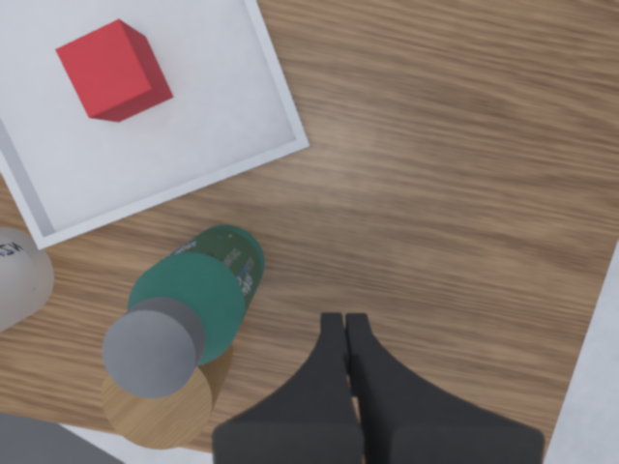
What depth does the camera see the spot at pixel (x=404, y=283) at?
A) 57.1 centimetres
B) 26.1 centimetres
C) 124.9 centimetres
B
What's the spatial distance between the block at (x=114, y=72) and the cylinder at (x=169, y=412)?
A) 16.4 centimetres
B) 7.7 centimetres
A
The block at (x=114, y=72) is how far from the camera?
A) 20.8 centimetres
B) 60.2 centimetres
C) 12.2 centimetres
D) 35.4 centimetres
A
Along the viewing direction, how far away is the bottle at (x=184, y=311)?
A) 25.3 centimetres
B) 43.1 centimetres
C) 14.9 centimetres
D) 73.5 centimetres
C
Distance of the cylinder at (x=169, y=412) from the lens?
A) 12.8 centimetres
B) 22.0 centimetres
B
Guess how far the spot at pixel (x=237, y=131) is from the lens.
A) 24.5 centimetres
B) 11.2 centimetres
A
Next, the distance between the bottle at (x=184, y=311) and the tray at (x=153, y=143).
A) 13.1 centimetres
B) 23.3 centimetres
A
